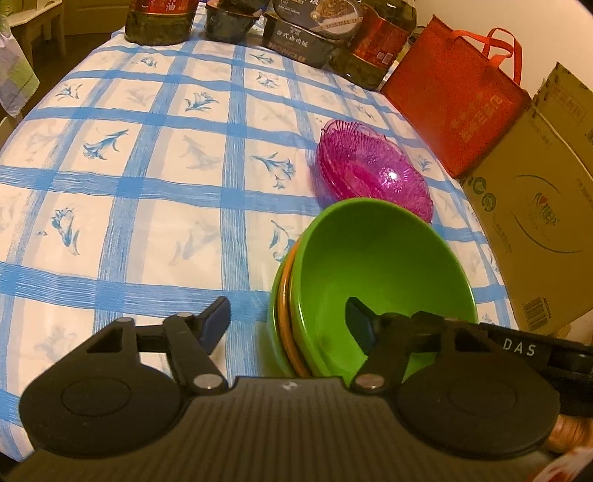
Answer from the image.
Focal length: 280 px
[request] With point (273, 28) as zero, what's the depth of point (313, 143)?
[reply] -4.8 inches
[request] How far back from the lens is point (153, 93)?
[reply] 13.3 inches
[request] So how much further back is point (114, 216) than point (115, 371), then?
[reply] 6.8 inches
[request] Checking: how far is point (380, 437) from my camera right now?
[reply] 1.6 inches
